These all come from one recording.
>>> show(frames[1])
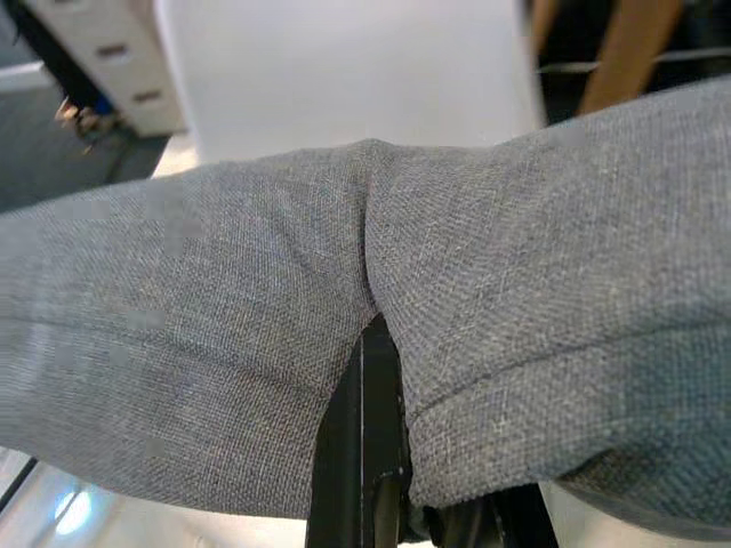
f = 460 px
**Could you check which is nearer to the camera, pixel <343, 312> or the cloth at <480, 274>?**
the cloth at <480, 274>

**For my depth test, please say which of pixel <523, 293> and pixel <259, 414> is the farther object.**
pixel <259, 414>

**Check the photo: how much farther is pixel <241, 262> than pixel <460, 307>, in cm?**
4.0 centimetres

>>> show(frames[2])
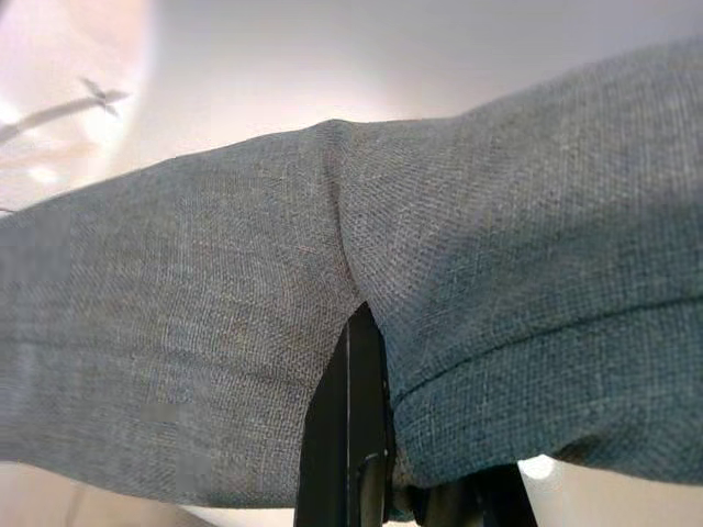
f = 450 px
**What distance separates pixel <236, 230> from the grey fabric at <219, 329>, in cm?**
2.8 centimetres

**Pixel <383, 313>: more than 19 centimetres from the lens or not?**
no

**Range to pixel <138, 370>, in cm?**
11.3 centimetres

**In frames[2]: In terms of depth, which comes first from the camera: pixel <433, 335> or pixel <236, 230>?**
pixel <433, 335>

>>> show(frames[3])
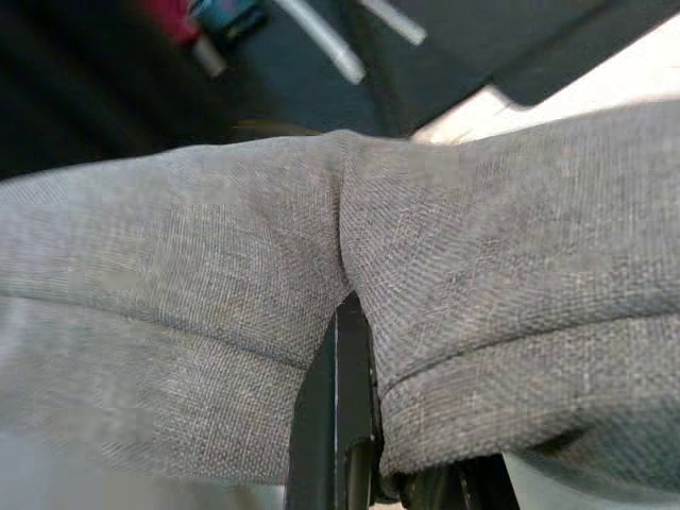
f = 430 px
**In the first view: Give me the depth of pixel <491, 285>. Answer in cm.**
7.0 centimetres

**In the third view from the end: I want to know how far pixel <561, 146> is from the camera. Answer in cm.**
8.3 centimetres

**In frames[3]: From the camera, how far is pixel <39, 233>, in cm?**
11.5 centimetres

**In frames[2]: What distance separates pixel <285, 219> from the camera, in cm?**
11.8 centimetres

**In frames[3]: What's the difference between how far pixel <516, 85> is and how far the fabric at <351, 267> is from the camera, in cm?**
82.7 centimetres

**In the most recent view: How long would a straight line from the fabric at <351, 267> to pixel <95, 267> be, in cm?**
6.5 centimetres

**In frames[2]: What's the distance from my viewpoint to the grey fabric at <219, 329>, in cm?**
11.0 centimetres

